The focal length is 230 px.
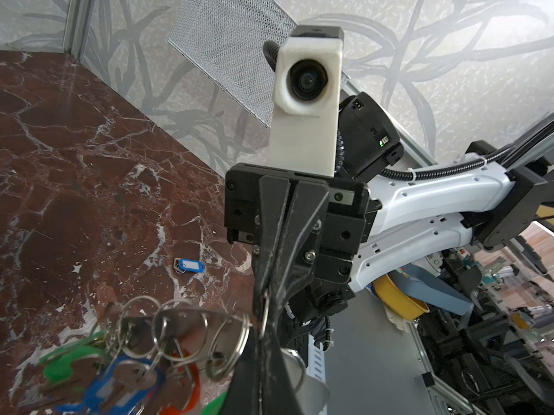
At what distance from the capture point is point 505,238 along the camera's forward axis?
35.5cm

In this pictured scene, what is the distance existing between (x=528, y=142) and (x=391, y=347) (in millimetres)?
573

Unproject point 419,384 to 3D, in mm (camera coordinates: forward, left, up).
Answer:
(647, -373, -436)

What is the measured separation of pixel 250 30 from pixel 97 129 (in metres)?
0.392

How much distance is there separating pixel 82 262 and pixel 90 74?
500 mm

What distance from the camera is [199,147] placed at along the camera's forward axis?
0.688 m

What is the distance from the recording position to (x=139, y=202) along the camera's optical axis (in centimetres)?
41.4

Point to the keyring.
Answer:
(181, 325)

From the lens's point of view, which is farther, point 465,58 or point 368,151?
point 465,58

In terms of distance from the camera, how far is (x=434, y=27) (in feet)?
1.695

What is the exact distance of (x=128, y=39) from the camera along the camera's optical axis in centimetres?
57.3

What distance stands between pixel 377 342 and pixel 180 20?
2.846ft

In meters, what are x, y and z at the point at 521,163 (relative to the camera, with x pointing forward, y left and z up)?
(0.590, -0.571, 0.096)

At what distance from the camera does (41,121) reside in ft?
1.240

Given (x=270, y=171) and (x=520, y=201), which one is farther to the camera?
(x=520, y=201)

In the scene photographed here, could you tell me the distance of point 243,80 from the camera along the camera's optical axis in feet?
1.893

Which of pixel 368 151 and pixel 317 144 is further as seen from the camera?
pixel 368 151

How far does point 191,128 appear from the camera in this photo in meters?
0.665
